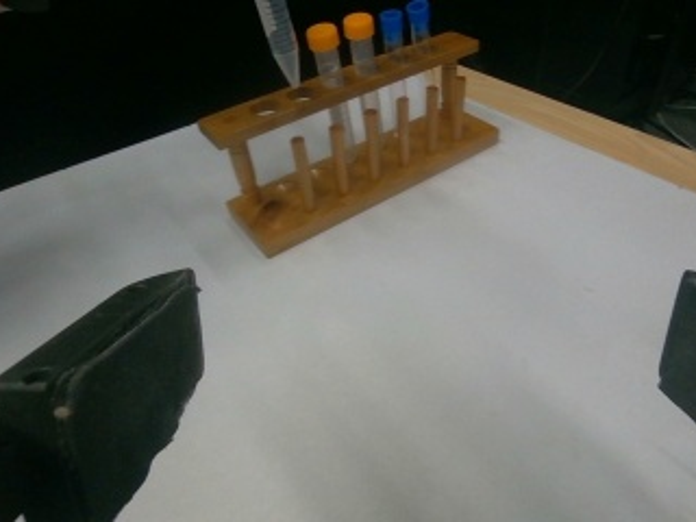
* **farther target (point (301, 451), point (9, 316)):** point (9, 316)
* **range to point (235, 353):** 28.9 centimetres
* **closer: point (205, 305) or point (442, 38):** point (205, 305)
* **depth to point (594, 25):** 129.4 centimetres
